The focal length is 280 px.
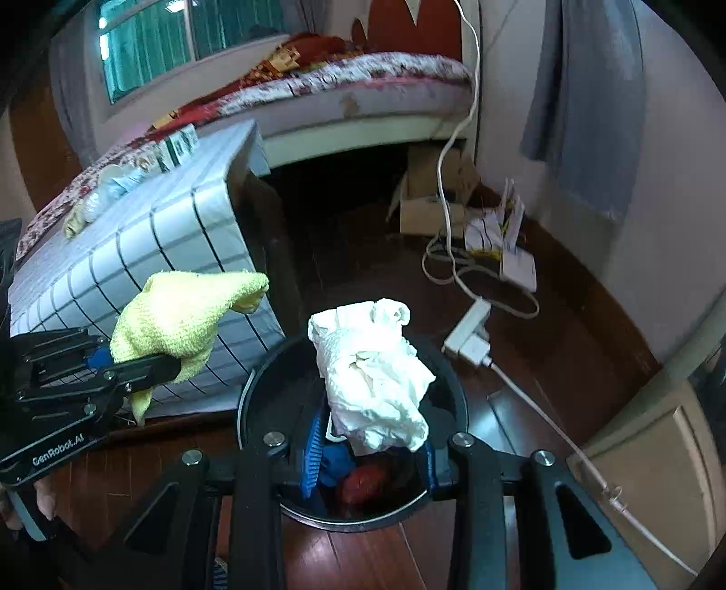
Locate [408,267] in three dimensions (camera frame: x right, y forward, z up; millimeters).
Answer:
(115, 745, 125)

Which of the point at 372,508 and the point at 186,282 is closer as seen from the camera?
the point at 186,282

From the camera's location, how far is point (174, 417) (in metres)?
0.41

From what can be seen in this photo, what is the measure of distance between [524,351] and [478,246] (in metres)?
0.34

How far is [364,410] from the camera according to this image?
0.09m

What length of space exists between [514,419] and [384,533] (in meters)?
0.32

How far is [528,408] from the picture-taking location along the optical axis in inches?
18.18

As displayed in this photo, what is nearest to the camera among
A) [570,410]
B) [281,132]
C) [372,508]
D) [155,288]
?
[155,288]

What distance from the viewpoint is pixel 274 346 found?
1.046 ft

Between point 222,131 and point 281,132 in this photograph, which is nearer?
point 222,131

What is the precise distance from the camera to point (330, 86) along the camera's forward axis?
56.6 centimetres

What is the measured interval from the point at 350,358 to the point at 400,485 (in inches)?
14.29

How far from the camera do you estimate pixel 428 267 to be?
73.4 centimetres

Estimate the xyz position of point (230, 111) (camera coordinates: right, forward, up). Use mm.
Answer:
(-355, 522, 526)

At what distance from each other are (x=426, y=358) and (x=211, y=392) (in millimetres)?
334

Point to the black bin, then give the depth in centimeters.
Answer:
[254,386], 28.7 centimeters

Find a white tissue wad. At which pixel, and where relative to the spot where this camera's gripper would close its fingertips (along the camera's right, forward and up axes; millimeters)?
(372,377), offset (1, -35, 14)

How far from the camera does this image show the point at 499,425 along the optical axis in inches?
17.73

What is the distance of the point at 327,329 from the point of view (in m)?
0.13
